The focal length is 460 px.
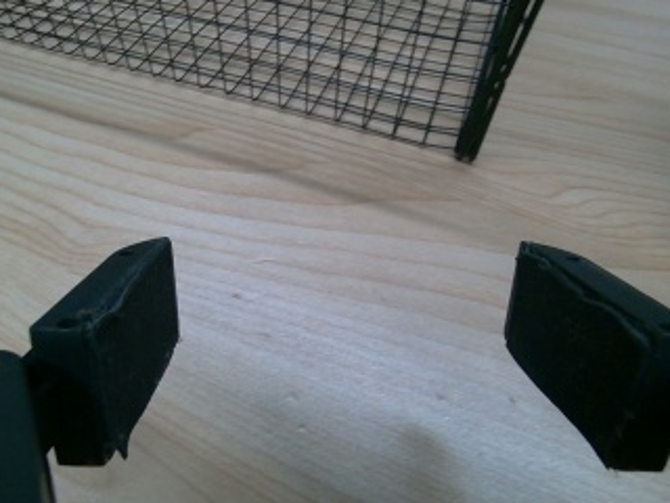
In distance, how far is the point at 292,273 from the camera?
6.02 inches

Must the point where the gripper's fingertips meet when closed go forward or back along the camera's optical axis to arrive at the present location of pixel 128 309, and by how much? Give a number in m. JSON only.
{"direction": "back", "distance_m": 0.040}

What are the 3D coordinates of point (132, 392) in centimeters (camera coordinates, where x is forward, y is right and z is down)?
(7.4, -3.4, 2.4)

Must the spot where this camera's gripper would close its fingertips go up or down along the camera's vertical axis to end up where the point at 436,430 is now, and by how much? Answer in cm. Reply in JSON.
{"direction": "down", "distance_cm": 4.2}

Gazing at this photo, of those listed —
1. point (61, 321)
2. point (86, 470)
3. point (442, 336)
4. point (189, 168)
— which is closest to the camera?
point (61, 321)

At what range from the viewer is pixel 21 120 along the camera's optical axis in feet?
0.63

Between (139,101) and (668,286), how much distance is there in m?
0.22

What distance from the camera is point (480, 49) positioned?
24.6cm

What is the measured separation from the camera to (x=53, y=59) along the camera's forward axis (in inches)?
8.66

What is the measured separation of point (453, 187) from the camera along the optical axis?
0.18 meters

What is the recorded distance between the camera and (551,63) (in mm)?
243

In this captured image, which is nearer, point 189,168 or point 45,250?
point 45,250

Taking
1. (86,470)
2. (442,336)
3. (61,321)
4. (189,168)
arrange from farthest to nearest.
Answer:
(189,168), (442,336), (86,470), (61,321)

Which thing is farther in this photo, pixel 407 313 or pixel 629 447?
pixel 407 313

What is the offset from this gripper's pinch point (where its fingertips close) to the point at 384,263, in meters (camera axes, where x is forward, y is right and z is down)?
(0.046, 0.015, -0.002)

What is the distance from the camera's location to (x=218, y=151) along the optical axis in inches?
7.35

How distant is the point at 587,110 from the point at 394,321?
152 millimetres

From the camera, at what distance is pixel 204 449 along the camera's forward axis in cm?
11.8

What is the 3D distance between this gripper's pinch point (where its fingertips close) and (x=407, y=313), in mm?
42

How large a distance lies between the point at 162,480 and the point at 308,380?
0.151ft

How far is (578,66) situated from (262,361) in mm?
224

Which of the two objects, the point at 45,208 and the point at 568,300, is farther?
the point at 45,208

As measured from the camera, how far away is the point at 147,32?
0.24m

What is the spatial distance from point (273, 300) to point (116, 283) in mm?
76

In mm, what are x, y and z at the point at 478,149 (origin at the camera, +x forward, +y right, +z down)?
(183, 56, -40)

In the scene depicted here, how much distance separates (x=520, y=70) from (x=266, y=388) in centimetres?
20.5

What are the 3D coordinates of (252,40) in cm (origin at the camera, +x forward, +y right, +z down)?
(23.9, -4.4, -11.2)
